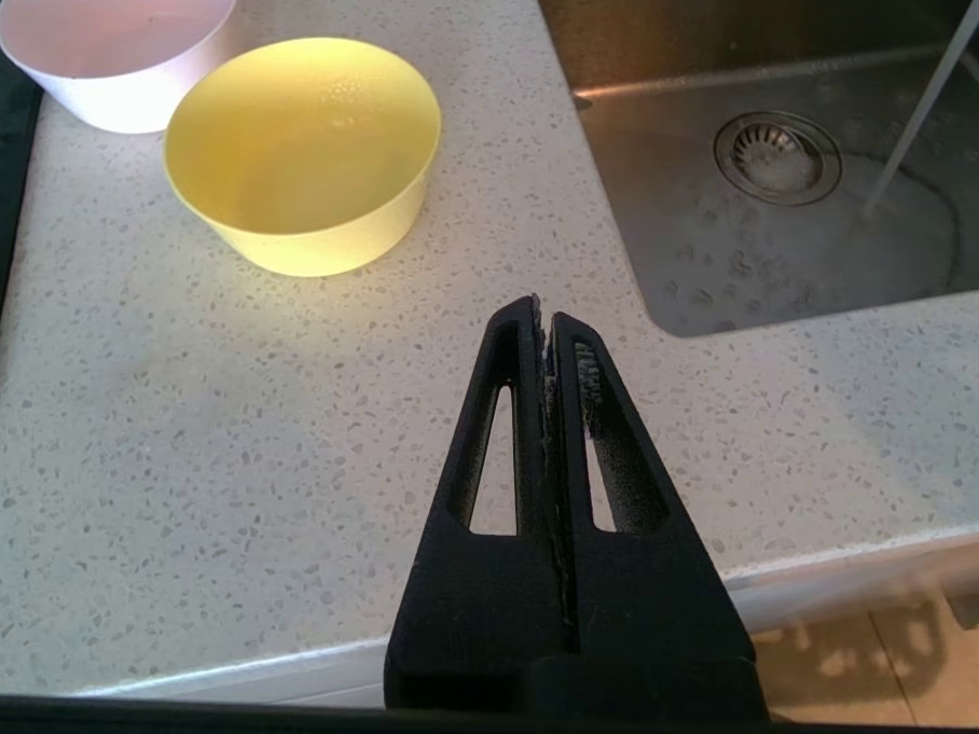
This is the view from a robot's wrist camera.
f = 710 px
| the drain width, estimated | 4 inches |
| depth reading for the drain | 26 inches |
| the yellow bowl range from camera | 14 inches |
